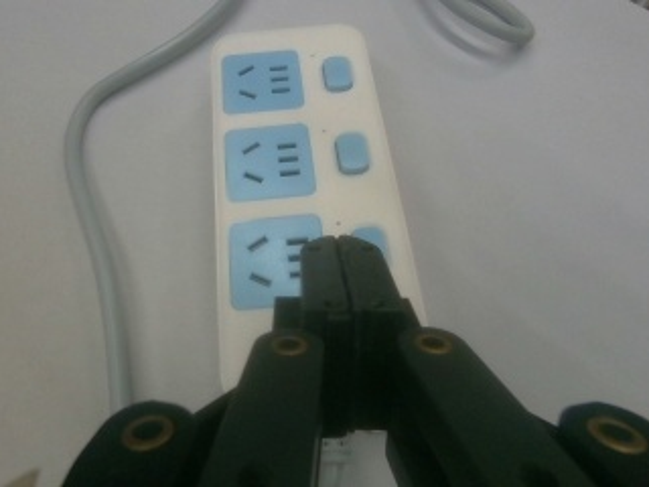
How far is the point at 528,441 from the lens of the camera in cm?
5.4

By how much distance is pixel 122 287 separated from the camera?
179 millimetres

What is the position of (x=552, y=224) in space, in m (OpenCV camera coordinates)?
(0.100, -0.008, 0.199)

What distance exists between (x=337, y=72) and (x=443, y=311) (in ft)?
0.361

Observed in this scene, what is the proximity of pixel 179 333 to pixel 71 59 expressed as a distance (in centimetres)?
16.5

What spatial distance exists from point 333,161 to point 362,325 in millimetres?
104

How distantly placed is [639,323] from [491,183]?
0.265 ft

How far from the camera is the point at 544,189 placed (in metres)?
0.206

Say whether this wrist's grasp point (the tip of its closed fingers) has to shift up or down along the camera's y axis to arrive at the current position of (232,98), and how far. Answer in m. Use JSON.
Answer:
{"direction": "up", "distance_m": 0.070}

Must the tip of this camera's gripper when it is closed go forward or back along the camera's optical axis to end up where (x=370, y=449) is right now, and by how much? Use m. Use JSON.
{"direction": "forward", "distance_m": 0.045}

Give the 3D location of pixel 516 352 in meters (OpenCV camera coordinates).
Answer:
(0.074, 0.042, 0.176)

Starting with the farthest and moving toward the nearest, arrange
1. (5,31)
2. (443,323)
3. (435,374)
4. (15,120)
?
(5,31)
(15,120)
(443,323)
(435,374)

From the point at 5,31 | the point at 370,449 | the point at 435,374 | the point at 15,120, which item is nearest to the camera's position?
the point at 435,374

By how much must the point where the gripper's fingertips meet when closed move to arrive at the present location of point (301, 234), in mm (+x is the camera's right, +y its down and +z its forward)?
(-10, -12, 47)

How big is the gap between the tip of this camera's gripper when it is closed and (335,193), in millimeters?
61

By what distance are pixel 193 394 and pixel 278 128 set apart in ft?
0.359

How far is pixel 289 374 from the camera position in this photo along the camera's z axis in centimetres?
6.5

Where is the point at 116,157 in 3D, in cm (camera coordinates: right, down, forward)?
(-10.0, -4.1, 20.4)

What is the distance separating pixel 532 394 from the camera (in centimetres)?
17.0

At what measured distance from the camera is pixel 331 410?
80mm

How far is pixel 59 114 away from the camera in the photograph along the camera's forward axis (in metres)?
0.213

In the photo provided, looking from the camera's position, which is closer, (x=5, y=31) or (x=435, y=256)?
(x=435, y=256)

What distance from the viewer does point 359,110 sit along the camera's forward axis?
7.24 inches

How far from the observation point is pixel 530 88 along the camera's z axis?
0.230 m

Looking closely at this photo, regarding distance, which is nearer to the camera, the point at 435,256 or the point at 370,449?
the point at 370,449

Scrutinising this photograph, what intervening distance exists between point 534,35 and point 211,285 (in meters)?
0.216

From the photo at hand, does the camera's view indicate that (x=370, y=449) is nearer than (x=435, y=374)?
No
